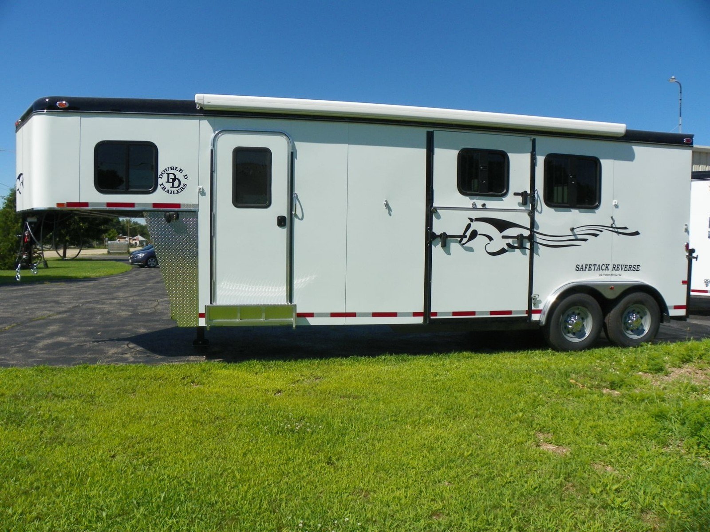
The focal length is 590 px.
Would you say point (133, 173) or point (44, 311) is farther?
point (44, 311)

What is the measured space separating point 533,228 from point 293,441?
469 centimetres

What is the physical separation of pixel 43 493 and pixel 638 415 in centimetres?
446

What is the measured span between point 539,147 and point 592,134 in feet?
2.52

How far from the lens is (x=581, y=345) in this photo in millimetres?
8094

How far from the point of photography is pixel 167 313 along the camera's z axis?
1189 cm

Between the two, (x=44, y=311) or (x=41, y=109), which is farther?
(x=44, y=311)

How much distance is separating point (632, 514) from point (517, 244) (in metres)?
4.61

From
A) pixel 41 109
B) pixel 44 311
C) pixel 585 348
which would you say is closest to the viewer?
pixel 41 109

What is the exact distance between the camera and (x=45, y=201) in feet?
21.9

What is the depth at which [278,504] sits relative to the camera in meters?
3.55

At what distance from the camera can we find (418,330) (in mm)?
7543

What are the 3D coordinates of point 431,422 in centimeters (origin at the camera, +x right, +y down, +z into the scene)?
(64, 129, 491)

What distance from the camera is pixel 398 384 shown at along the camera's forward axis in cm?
610

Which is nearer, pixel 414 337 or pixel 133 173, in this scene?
pixel 133 173

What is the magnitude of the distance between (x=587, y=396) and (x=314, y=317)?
3.16 m

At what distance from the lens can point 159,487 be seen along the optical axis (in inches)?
145

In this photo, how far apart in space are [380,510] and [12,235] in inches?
1171

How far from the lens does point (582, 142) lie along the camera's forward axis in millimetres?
7914

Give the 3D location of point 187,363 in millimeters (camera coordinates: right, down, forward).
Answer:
(-2041, 1184, 7219)

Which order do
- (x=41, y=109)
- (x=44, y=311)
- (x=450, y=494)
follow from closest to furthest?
1. (x=450, y=494)
2. (x=41, y=109)
3. (x=44, y=311)

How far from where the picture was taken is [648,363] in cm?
641

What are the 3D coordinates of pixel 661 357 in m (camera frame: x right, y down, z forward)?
(3.44, 1.02, 6.65)
